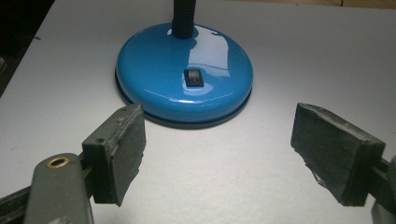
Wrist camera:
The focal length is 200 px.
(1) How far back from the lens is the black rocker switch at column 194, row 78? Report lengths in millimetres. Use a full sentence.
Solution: The black rocker switch at column 194, row 78 has a depth from the camera of 182 mm.
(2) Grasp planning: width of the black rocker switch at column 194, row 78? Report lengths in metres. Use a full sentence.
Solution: The width across the black rocker switch at column 194, row 78 works out to 0.016 m.
